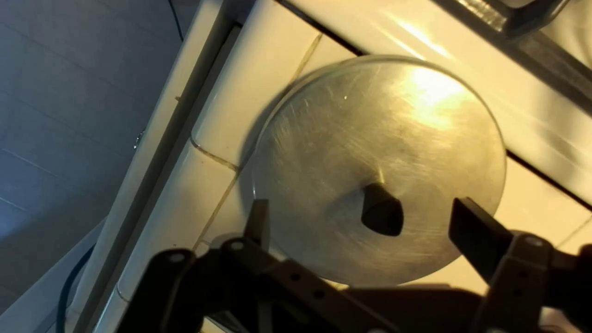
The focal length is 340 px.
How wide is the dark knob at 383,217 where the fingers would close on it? 0.021 m
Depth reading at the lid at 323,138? 0.197 m
